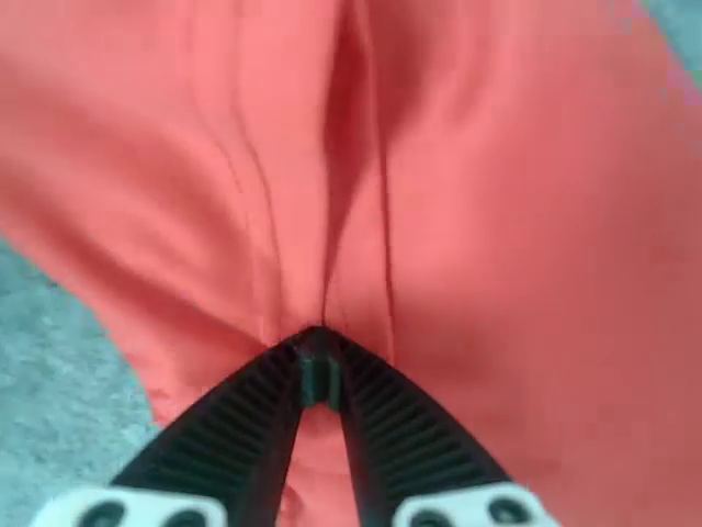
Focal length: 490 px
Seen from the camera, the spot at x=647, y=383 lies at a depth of 13.1 cm.
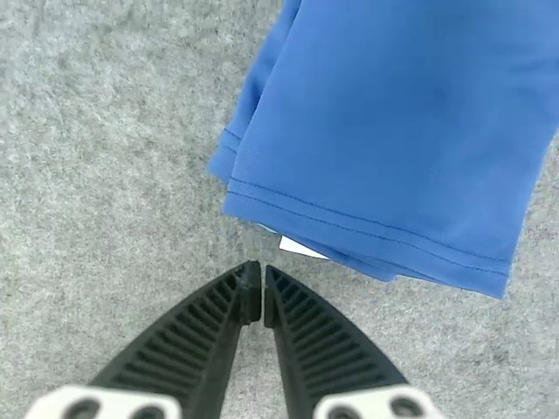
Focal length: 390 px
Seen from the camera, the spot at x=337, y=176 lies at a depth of 19.6 cm.
